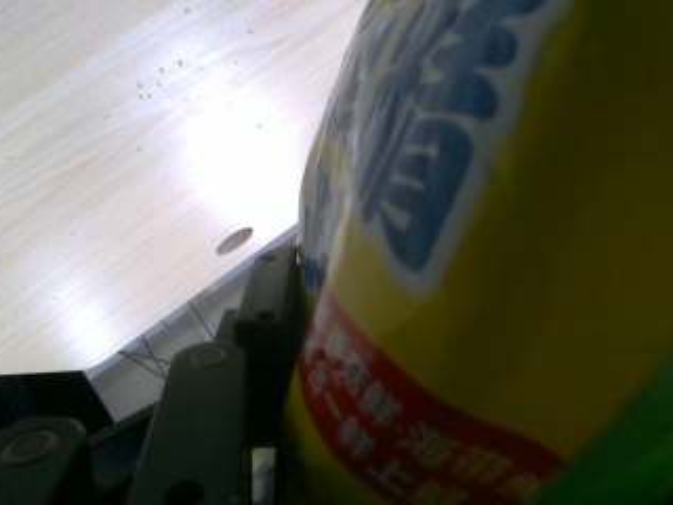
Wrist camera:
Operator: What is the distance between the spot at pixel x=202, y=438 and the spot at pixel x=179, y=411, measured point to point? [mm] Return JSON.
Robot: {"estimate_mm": 6}
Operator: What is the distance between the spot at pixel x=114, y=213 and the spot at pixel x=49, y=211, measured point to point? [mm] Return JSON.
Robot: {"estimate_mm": 51}
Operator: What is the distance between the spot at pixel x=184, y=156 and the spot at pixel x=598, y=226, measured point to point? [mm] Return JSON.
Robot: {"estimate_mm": 313}
